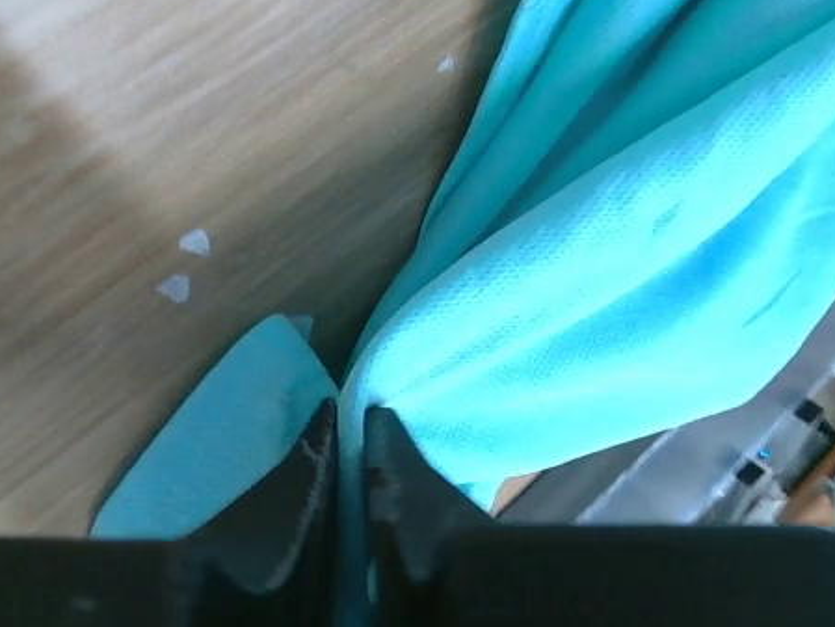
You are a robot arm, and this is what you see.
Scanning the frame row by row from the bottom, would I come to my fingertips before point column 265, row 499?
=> No.
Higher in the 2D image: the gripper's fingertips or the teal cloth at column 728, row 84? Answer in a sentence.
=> The teal cloth at column 728, row 84 is higher in the 2D image.
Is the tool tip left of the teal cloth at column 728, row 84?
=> Yes.
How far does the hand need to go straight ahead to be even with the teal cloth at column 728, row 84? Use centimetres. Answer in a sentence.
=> Depth-wise, along the approach, the teal cloth at column 728, row 84 lies in front of the fingers by 6.8 centimetres.
